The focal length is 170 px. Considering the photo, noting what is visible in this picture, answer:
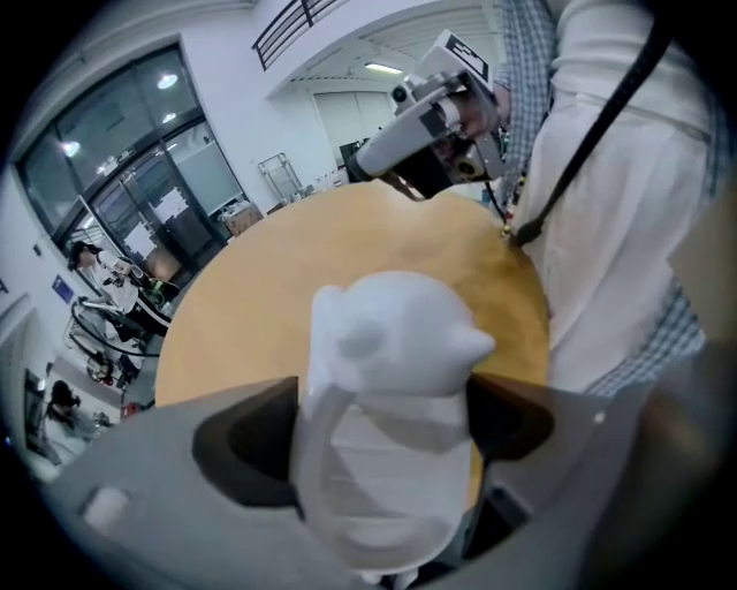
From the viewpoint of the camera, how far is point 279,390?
0.08 metres

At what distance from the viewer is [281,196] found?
124.38 inches

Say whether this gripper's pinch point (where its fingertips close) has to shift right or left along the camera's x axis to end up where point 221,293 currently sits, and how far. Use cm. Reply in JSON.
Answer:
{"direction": "left", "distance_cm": 32.6}

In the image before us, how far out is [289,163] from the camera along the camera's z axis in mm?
2913

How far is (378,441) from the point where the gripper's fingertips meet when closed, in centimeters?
4.3

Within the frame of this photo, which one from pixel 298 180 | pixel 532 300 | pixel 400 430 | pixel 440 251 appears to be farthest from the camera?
pixel 298 180

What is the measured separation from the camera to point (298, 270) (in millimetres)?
285

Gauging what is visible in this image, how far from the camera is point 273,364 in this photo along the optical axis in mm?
189

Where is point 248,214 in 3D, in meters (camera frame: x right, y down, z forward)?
(-2.160, -1.352, 2.498)

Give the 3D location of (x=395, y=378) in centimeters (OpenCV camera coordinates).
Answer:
(1.2, 4.3, 8.2)

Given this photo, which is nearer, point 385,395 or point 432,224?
point 385,395

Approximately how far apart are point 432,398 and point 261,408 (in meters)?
0.09

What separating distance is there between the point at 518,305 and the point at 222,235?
3.83 meters

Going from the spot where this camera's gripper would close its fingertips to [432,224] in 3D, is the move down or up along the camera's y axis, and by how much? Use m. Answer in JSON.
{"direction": "up", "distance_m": 0.181}

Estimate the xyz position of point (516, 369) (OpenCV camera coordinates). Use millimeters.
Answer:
(139, 74, 131)

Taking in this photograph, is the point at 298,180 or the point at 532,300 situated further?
the point at 298,180

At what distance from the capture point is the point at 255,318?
0.24 metres

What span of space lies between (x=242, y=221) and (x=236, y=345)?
3.31m

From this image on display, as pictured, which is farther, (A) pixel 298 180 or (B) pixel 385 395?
(A) pixel 298 180

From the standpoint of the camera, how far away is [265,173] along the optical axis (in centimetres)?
266.3

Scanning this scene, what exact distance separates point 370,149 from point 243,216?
3447 mm

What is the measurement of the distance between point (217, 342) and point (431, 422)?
0.32 m

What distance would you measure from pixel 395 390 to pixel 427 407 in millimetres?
23

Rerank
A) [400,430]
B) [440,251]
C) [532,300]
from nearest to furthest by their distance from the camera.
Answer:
[400,430]
[532,300]
[440,251]

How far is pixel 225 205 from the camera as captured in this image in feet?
8.00

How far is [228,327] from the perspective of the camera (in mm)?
240

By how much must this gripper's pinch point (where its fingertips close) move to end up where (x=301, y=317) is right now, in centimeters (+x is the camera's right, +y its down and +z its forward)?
(-10.5, -1.9, 11.6)
